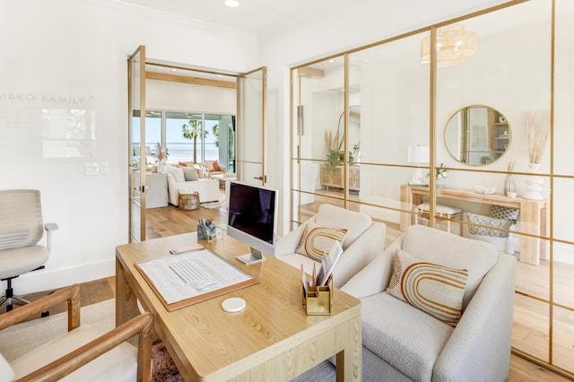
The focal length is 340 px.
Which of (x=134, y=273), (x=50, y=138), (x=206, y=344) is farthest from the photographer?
(x=50, y=138)

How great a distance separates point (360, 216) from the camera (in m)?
2.74

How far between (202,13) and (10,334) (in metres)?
3.31

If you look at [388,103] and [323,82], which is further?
[323,82]

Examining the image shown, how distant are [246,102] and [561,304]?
140 inches

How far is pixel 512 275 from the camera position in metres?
1.87

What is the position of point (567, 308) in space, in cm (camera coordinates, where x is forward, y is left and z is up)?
(208, -169, -71)

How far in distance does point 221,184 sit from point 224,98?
7.96 ft

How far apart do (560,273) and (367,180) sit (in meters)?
1.62

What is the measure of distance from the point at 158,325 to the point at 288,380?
1.79 feet

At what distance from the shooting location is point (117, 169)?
3.56 meters

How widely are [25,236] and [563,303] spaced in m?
4.06

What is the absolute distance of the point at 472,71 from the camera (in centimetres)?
241

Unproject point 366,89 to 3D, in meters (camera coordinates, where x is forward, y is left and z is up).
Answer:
(3.24, -0.75, 0.96)

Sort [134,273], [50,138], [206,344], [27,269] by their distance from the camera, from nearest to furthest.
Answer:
1. [206,344]
2. [134,273]
3. [27,269]
4. [50,138]

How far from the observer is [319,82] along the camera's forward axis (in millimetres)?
3770

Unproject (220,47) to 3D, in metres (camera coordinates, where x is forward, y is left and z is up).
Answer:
(4.09, 0.79, 1.71)

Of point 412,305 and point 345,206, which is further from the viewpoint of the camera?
point 345,206

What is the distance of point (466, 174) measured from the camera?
2.50 metres

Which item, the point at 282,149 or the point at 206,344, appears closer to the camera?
the point at 206,344

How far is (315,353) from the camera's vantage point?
1277 millimetres

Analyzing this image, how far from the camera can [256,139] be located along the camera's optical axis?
4129 millimetres

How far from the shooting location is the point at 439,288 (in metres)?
1.88
